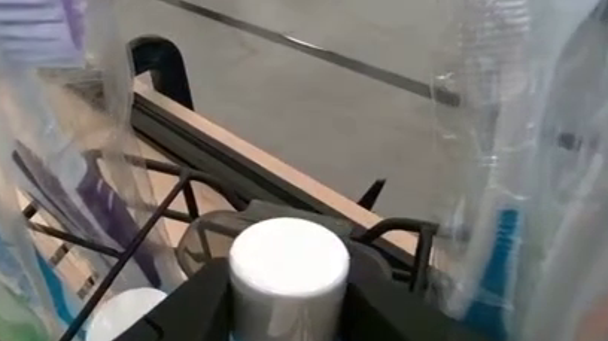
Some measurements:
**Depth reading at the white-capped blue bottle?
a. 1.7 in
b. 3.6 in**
b

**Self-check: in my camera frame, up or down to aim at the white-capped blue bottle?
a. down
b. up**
b

